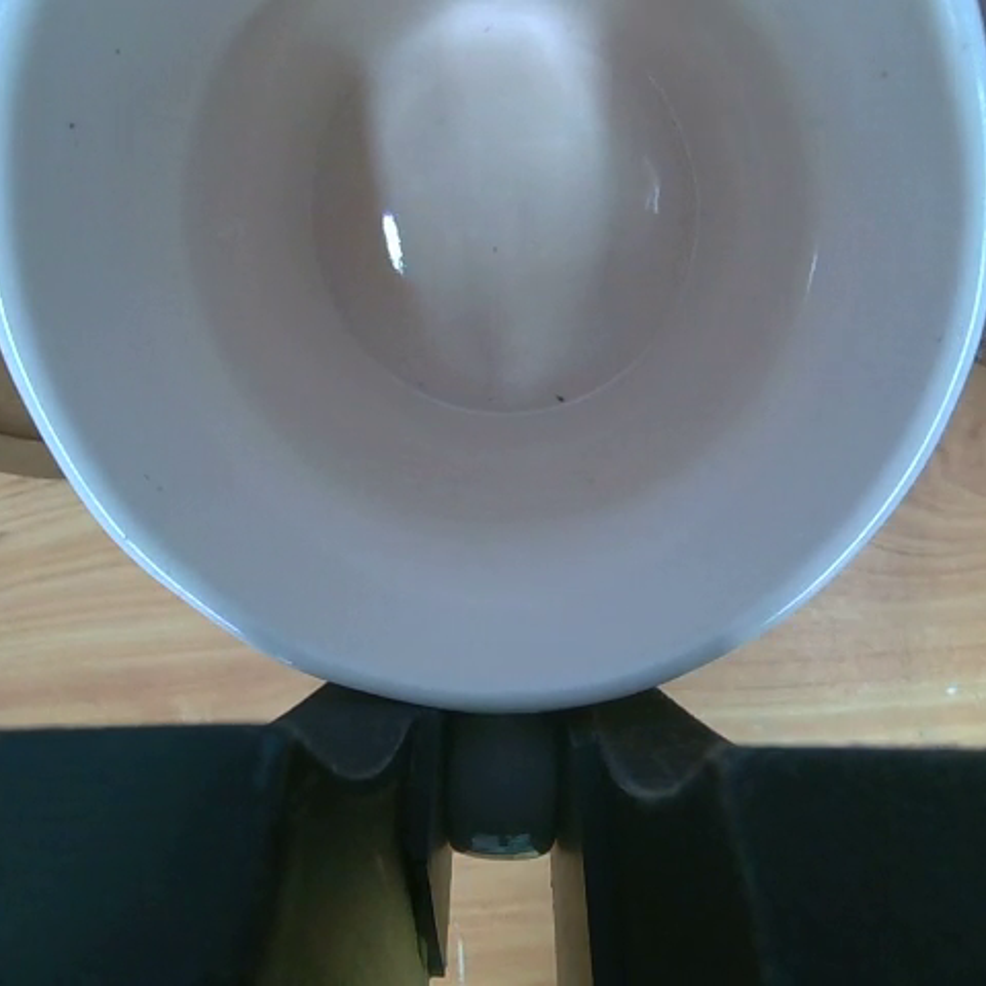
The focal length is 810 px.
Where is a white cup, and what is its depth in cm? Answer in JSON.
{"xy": [494, 348], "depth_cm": 14.3}
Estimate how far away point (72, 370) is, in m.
0.08
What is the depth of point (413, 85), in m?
0.13
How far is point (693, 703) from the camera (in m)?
0.20
